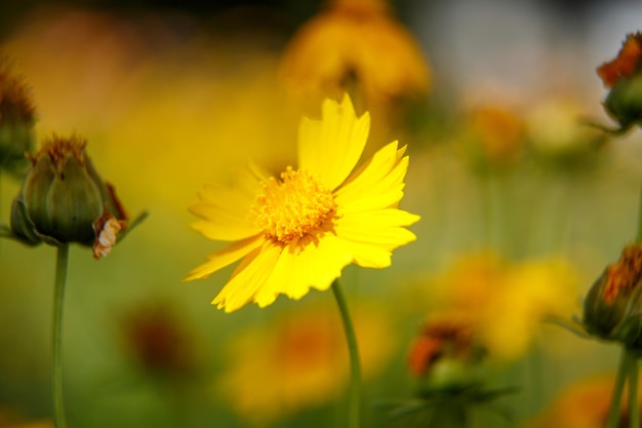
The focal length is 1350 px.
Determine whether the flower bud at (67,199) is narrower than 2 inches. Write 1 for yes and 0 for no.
1
